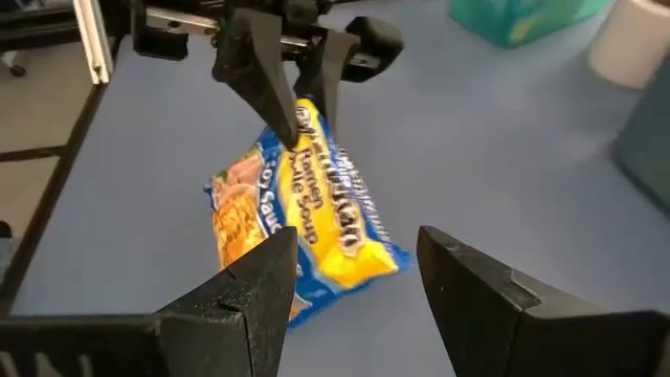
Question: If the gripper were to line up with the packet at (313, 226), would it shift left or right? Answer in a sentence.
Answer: With the gripper as reference, the packet at (313, 226) sits to the left.

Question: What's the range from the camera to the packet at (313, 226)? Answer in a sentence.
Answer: Relative to the camera, the packet at (313, 226) sits at a depth of 17.0 centimeters.

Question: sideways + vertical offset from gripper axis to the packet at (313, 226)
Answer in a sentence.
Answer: The in-plane displacement from the gripper axis to the packet at (313, 226) amounts to 2.1 centimeters to the left and 2.2 centimeters down.

